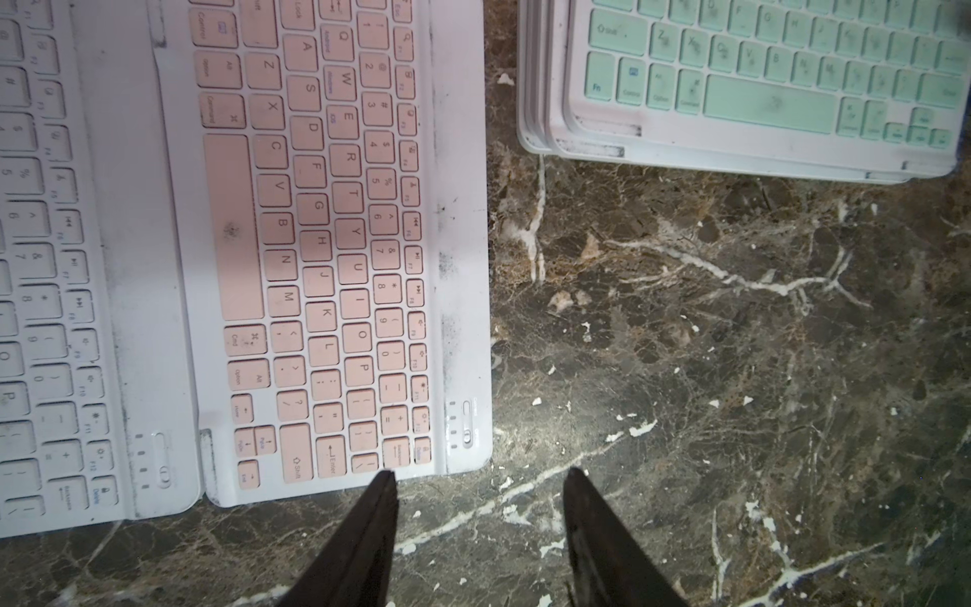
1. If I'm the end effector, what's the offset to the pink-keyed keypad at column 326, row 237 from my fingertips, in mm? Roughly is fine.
Relative to the gripper's fingertips, the pink-keyed keypad at column 326, row 237 is positioned 79 millimetres left, 32 millimetres up and 111 millimetres forward.
